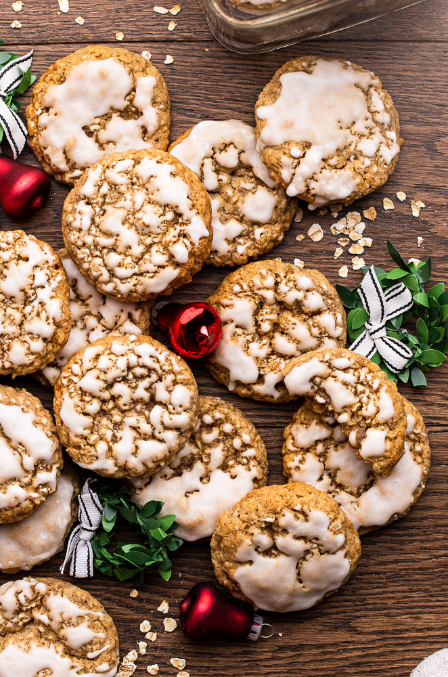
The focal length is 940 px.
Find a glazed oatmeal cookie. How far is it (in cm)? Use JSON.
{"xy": [138, 225], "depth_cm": 49.0}
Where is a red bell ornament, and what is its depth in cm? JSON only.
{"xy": [217, 616], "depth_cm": 49.3}
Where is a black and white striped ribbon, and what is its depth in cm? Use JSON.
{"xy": [378, 320], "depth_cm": 52.2}
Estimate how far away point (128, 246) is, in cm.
49.0
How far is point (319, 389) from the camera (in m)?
0.498
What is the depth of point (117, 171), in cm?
49.1
